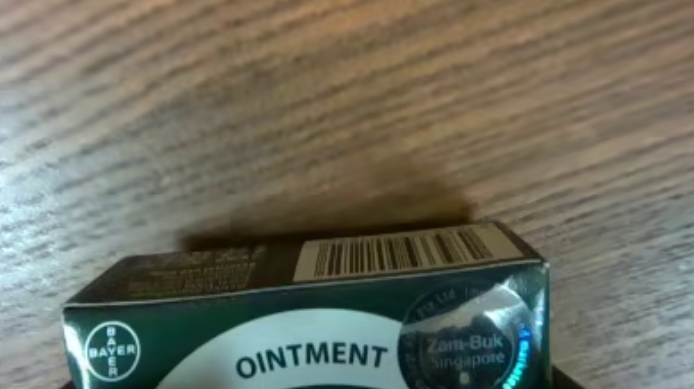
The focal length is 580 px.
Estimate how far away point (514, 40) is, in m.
0.096
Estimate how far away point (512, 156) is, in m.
0.098
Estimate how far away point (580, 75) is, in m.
0.096
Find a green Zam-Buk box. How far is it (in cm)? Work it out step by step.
Position in the image: (318, 366)
Opposite edges: (70, 365), (549, 357)
Apparent span = sqrt((549 - 70)**2 + (365 - 357)**2) = 479 px
Real span ~ 6.3 cm
Distance = focal length * real span / apparent span = 580 * 6.3 / 479 = 7.6 cm
